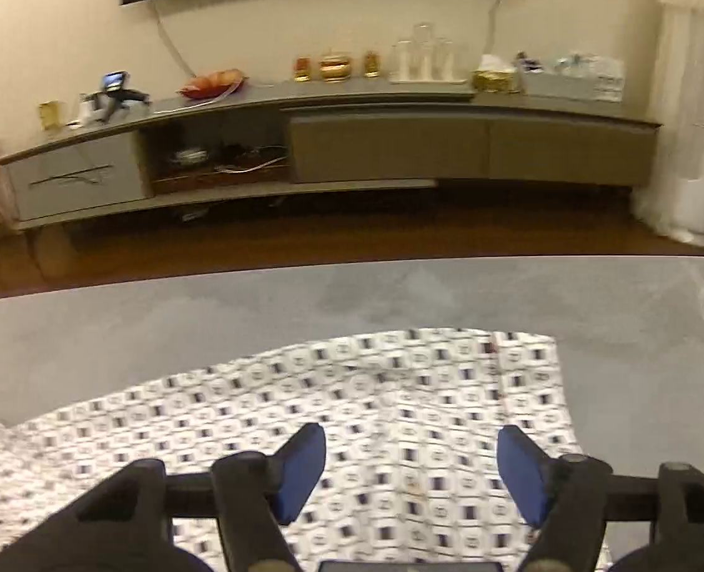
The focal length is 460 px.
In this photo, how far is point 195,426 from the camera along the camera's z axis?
231mm

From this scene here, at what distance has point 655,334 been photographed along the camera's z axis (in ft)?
0.871

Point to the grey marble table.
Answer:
(658,328)

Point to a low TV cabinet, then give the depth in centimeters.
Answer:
(345, 148), 132.3 centimeters

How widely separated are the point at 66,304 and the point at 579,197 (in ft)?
5.373

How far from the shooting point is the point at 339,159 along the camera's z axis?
1.340 meters

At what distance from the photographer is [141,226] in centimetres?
167.7

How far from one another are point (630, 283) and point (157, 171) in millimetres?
1480

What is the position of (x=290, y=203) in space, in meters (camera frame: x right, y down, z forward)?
(-0.220, -0.295, 1.646)

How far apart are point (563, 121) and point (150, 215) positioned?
1.517 meters

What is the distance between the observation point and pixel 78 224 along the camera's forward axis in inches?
70.43

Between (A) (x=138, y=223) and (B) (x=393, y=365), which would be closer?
(B) (x=393, y=365)

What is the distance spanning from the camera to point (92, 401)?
0.241m

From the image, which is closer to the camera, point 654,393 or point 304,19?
point 654,393

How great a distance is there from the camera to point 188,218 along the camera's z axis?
5.333 feet

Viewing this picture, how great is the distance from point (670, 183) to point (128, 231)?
195.3 cm

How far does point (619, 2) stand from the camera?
129.3 centimetres

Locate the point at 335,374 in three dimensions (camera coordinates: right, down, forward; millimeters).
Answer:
(-9, 48, 252)
